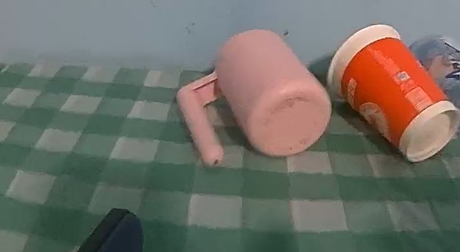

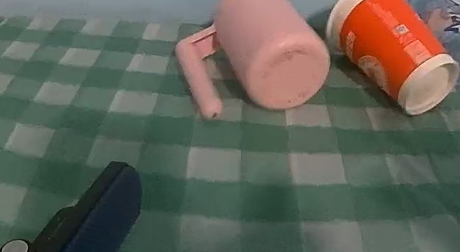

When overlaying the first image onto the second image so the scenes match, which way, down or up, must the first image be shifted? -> up
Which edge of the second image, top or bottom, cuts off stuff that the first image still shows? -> top
